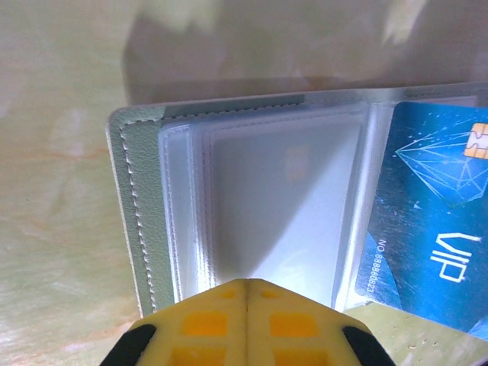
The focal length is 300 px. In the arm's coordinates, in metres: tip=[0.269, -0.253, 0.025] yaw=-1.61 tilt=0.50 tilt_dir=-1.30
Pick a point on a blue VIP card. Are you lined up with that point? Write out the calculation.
Blue VIP card: pixel (435, 206)
Spot straight below the gripper: (244, 272)
Gap right in the picture ≈ 0.062 m
Gap up in the picture ≈ 0.018 m
Picture right, in the arm's axes = (cos(yaw), sin(yaw)) = (cos(-1.61), sin(-1.61)) = (-0.039, -0.999)
Picture up, in the arm's axes = (-sin(yaw), cos(yaw)) = (0.999, -0.039)
Move = gap right · picture right + gap up · picture up = 0.062 · (-0.039, -0.999) + 0.018 · (0.999, -0.039) = (0.016, -0.063) m
New position = tip + move = (0.269, -0.253) + (0.016, -0.063) = (0.285, -0.316) m
Distance to move = √(0.016² + (-0.063)²) = 0.065 m
Lined up (within 0.02 m)? 0.065 ≥ 0.02, so no
